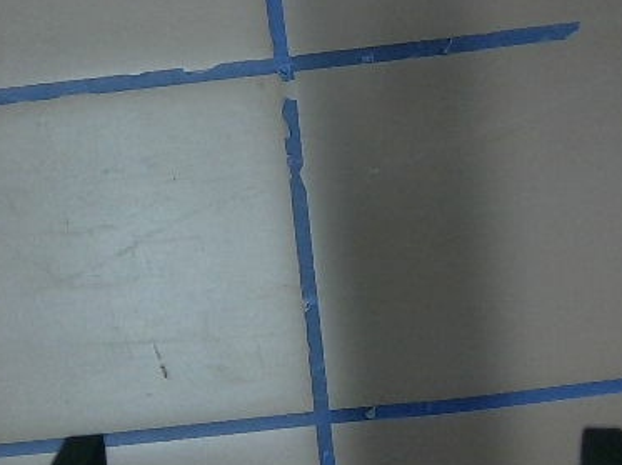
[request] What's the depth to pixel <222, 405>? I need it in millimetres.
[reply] 534
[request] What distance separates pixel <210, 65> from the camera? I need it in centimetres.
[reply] 48.0
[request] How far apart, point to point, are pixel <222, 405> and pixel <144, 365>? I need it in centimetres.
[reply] 6.0
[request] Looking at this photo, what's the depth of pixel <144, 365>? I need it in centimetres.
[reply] 52.6
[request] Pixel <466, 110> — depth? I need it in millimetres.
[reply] 493
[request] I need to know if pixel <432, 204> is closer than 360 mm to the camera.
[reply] No.
